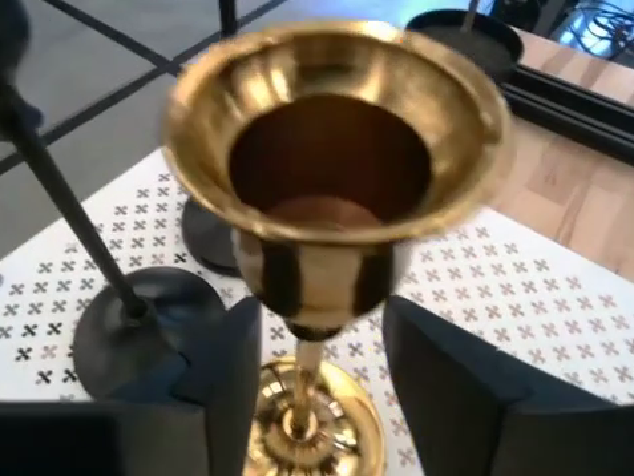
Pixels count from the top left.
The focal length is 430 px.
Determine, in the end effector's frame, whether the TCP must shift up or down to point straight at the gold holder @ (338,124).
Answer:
up
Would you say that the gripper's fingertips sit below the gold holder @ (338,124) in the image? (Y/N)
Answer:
Y
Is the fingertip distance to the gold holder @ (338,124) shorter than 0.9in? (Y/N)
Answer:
N
